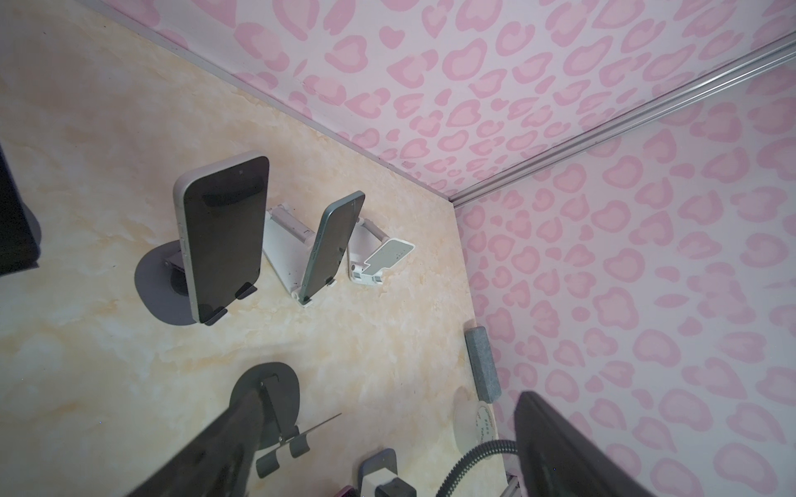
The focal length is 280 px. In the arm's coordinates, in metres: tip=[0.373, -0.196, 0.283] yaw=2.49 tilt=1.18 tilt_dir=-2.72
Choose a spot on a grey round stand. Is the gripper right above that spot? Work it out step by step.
Grey round stand: at (156, 286)
Going straight down, the gripper lands at: (165, 403)
Offset right in the picture ≈ -0.037 m
Offset up in the picture ≈ 0.096 m
Picture right, in the arm's axes = (cos(yaw), sin(yaw)) = (cos(2.49), sin(2.49)) = (-0.795, 0.606)
Picture up, in the arm's axes = (-sin(yaw), cos(yaw)) = (-0.606, -0.795)
Move = offset right · picture right + offset up · picture up = -0.037 · (-0.795, 0.606) + 0.096 · (-0.606, -0.795) = (-0.029, -0.099) m
New position = tip + move = (0.373, -0.196) + (-0.029, -0.099) = (0.344, -0.295) m
Distance to move = √((-0.029)² + (-0.099)²) = 0.103 m
Lined up (within 0.02 m)? 0.103 ≥ 0.02, so no
